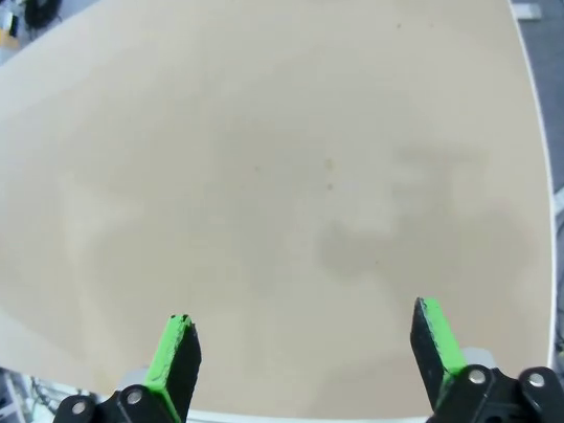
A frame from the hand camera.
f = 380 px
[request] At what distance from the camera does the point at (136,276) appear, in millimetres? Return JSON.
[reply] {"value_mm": 455}
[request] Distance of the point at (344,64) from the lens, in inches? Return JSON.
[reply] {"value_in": 14.5}
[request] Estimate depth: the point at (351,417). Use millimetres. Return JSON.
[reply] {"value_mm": 380}
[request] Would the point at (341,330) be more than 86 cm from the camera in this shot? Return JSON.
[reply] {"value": false}
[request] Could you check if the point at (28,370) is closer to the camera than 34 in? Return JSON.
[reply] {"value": true}
